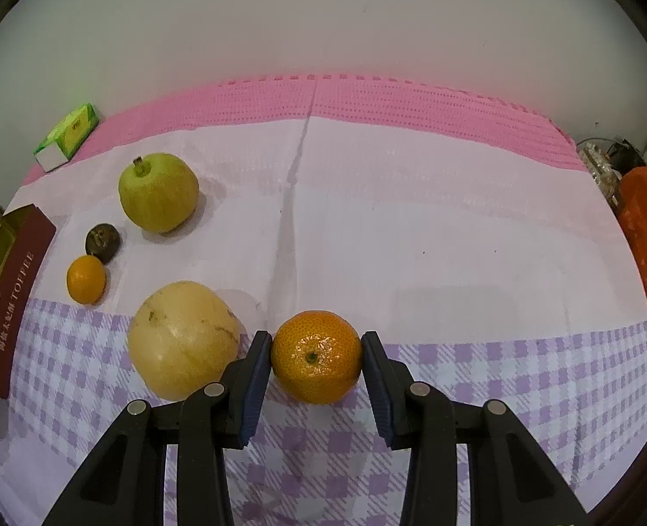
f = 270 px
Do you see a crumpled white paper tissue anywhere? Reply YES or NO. NO.
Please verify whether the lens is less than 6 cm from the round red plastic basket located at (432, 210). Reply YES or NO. Not in view.
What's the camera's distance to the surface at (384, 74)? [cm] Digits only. 33.8
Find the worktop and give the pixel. (404, 236)
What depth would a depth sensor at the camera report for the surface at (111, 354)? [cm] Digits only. 13.9
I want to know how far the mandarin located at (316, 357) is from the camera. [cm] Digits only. 10.0
